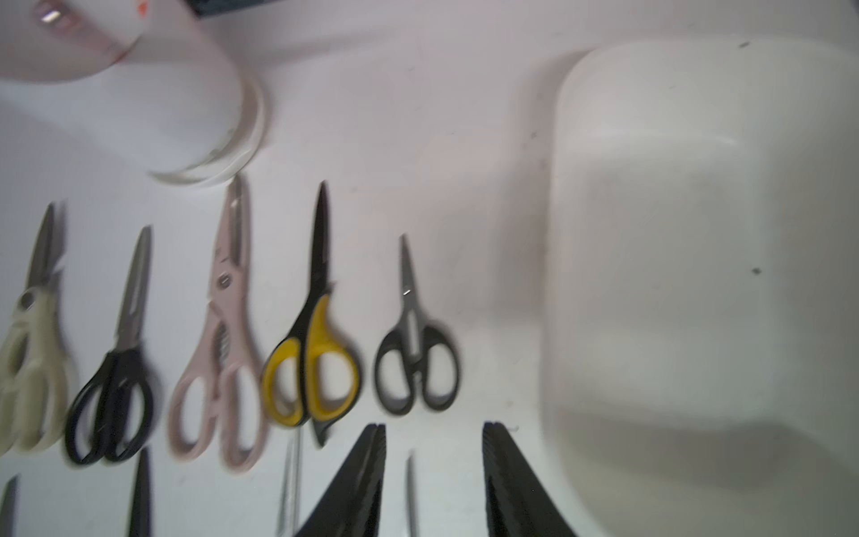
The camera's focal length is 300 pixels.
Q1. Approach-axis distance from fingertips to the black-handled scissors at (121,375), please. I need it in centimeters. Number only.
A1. 9.9

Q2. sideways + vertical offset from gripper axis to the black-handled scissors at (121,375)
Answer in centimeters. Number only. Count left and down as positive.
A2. (+22.5, +7.6)

